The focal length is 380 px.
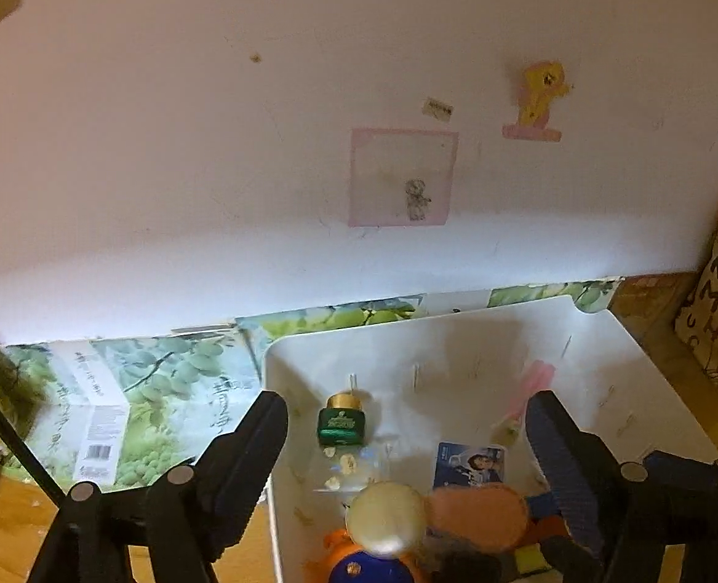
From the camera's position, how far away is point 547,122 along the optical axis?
22.4 centimetres

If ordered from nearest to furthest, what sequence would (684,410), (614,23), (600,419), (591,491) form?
(591,491) < (614,23) < (684,410) < (600,419)

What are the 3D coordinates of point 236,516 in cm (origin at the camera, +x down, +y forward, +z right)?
(5.4, 7.7, -3.1)

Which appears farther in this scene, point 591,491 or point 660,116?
point 660,116

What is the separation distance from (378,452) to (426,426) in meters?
0.050

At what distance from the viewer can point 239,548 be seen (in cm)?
23.0

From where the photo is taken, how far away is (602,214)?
0.276m

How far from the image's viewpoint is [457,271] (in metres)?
0.294

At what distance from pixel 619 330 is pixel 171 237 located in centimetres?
37.9

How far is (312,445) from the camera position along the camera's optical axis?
30.1cm

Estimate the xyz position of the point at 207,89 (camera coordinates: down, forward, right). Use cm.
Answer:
(-11.9, 19.0, -9.4)

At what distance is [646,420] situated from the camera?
0.245m

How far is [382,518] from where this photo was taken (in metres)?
0.199

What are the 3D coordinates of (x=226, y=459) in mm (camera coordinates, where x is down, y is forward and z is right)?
(41, 83, -34)

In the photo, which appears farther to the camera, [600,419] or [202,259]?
[600,419]

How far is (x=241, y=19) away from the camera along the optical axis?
0.168 metres

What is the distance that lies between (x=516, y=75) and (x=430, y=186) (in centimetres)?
9.8

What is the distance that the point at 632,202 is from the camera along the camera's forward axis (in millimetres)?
270

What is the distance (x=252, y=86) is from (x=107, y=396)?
333 millimetres

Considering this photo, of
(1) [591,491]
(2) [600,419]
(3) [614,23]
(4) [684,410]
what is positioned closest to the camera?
(1) [591,491]

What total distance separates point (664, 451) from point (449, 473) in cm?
19.2

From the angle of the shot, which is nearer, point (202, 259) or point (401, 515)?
point (401, 515)

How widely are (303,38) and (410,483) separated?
1.053ft
